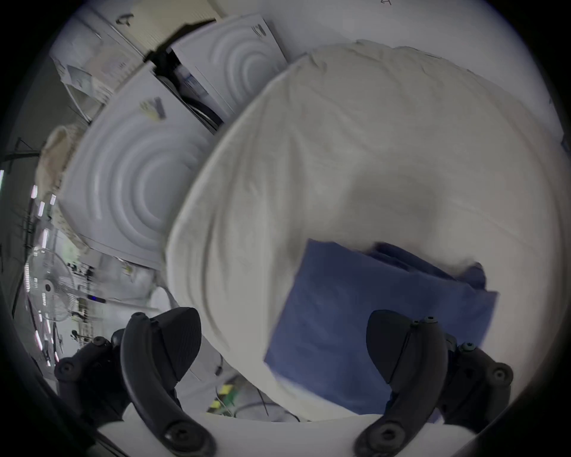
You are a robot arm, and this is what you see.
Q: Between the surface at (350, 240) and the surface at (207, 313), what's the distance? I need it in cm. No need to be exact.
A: 24 cm
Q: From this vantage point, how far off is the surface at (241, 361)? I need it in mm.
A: 190 mm
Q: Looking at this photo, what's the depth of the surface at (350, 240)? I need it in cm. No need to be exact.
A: 18 cm
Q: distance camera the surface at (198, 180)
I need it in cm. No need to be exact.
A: 35 cm
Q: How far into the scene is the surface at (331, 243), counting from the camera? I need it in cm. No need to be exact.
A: 17 cm
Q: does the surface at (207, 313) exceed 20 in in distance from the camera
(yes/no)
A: no
